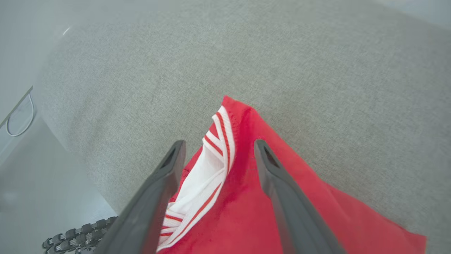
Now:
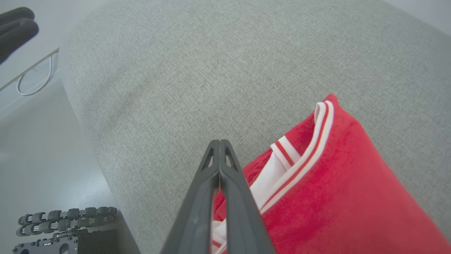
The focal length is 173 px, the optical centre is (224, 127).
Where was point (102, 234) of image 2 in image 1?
hidden
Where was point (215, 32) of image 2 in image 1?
[154, 51]
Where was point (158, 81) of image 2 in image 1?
[117, 104]
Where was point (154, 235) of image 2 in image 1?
hidden
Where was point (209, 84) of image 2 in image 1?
[156, 98]
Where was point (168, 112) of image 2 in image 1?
[130, 128]
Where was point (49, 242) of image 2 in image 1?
out of view
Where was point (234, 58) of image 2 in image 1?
[172, 70]
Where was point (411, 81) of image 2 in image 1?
[315, 56]
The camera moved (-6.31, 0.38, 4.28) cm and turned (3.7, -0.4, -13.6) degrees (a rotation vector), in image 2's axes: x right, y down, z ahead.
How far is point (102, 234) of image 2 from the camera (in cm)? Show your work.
In image 1: hidden, so can't triangulate
Depth by eye ≈ 39.6 cm
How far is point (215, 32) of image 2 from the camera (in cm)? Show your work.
In image 1: (154, 51)
Lens distortion: small
Without the rotation = (154, 51) rotated by (-3.7, 0.4, 13.6) degrees = (175, 50)
Parallax in x = 175 − 215 = -40 px
Pixels from centre = 175 − 224 = -49 px
Depth = (focal length × move right − pixels from centre × move ahead) / parallax = (173 × (-6.31) − (-49) × 4.28) / (-40) = (-1091.63 − (-209.72)) / (-40) = -881.91 / (-40) = 22.0 cm
